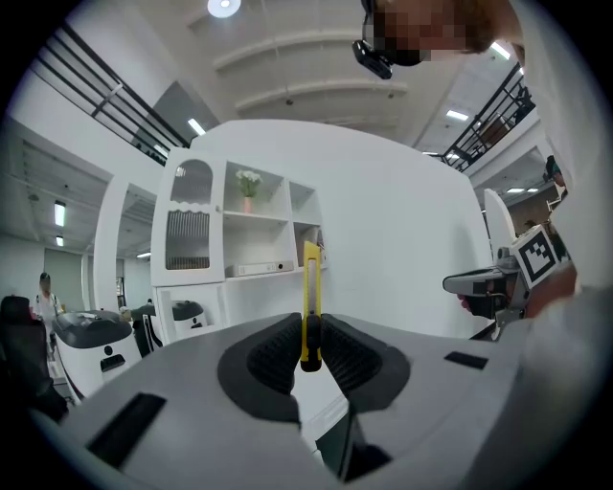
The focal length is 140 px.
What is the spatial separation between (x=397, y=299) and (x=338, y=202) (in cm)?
105.2

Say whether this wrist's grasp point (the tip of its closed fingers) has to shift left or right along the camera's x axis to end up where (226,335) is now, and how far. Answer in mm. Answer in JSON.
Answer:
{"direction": "left", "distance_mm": 55}

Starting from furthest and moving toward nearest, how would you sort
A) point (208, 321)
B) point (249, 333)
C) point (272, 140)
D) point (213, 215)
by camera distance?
point (272, 140)
point (208, 321)
point (213, 215)
point (249, 333)

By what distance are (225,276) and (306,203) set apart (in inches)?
33.62

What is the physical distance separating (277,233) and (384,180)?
1.21 meters

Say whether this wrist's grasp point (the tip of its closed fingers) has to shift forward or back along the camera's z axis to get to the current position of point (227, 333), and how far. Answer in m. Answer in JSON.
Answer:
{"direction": "back", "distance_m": 0.039}

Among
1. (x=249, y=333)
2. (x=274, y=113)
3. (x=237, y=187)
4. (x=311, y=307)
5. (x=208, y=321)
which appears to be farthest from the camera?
(x=274, y=113)

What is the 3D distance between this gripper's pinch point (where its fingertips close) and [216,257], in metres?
0.60

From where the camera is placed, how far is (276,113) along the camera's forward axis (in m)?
3.25

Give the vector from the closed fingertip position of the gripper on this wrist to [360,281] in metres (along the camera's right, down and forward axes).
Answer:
(0.449, 0.285, 1.094)

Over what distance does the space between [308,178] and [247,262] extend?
39.92 inches

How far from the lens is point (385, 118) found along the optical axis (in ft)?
9.61

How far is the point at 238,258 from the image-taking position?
2.831 feet

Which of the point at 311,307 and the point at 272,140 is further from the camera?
the point at 272,140

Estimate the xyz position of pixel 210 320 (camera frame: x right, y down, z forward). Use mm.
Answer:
(-1063, 834, 1282)

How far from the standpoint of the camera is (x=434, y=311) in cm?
106.7

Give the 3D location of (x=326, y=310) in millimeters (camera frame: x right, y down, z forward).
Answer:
(135, 515, 1041)

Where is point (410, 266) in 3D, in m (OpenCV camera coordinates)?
(0.946, 0.216, 1.173)

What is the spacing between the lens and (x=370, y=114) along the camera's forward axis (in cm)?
294.8

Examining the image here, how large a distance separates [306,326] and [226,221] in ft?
2.57

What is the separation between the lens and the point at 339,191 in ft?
4.40

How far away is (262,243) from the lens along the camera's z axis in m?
0.99

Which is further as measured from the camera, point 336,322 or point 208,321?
point 208,321

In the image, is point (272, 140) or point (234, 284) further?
point (272, 140)

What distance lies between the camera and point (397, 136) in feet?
10.35

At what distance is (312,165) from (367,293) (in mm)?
1377

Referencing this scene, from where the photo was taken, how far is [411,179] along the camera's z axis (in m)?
1.31
